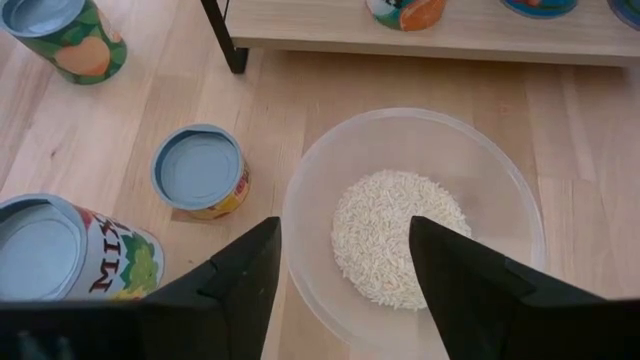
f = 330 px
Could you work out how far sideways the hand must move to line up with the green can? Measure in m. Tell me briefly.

Estimate: 0.201 metres left.

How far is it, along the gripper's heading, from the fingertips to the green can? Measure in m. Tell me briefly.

The green can: 0.168 metres.

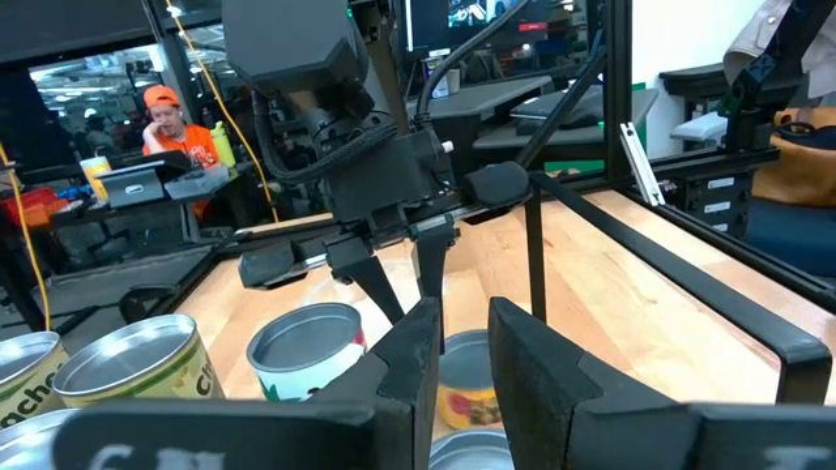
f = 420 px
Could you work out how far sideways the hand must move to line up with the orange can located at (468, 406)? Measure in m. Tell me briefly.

Estimate: 0.018 metres right.

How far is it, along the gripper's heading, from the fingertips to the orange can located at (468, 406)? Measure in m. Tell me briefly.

The orange can located at (468, 406): 0.112 metres.

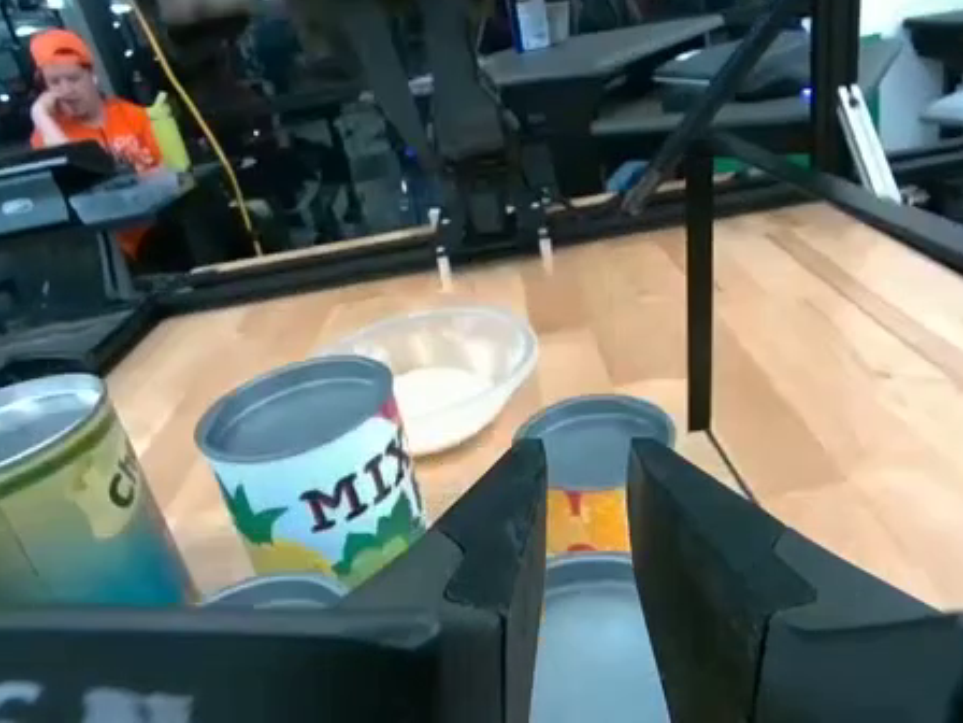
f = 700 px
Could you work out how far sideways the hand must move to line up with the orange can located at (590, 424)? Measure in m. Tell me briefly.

Estimate: 0.019 metres right.

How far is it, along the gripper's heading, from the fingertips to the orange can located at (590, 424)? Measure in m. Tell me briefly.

The orange can located at (590, 424): 0.165 metres.

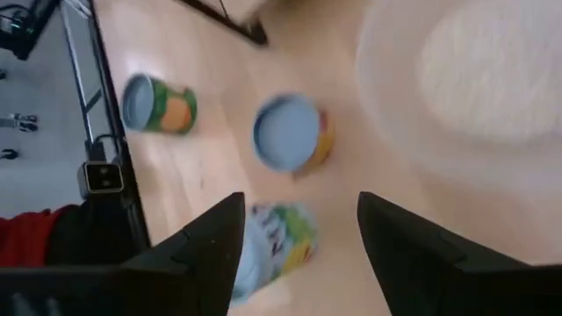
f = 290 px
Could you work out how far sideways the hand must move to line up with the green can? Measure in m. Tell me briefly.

Estimate: 0.135 metres left.

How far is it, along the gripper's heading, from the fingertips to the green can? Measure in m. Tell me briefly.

The green can: 0.199 metres.

